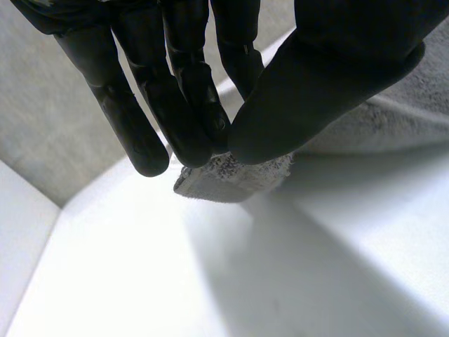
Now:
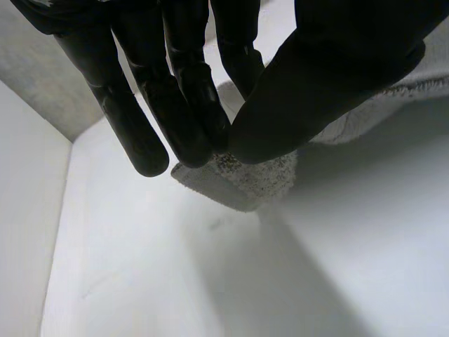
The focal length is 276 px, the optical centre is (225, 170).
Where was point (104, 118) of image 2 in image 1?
[97, 177]
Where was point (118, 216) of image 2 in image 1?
[77, 320]
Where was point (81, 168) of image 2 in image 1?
[59, 241]
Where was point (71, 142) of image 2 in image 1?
[60, 208]
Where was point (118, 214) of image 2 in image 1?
[77, 316]
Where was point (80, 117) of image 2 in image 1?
[71, 179]
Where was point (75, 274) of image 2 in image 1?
out of view
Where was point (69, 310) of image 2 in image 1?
out of view
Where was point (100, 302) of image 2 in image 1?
out of view
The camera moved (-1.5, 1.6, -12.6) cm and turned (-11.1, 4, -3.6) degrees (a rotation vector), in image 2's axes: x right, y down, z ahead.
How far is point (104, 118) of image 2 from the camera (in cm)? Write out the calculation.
Same point in image 1: (97, 177)
Lens distortion: small
Without the rotation = (97, 177) rotated by (11.1, -4, 3.6) degrees = (72, 113)
Disparity in x = 72 − 104 = -32 px
Pixels from centre = 72 − 225 = -153 px
Depth = (focal length × move right − pixels from centre × move ahead) / disparity = (276 × (-1.5) − (-153) × (-12.6)) / (-32) = (-414 − 1927.8) / (-32) = -2341.8 / (-32) = 73.2 cm
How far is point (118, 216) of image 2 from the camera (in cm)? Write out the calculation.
Same point in image 1: (77, 320)
Lens distortion: small
Without the rotation = (77, 320) rotated by (11.1, -4, 3.6) degrees = (57, 252)
Disparity in x = 57 − 118 = -61 px
Pixels from centre = 57 − 225 = -168 px
Depth = (focal length × move right − pixels from centre × move ahead) / disparity = (276 × (-1.5) − (-168) × (-12.6)) / (-61) = (-414 − 2116.8) / (-61) = -2530.8 / (-61) = 41.5 cm
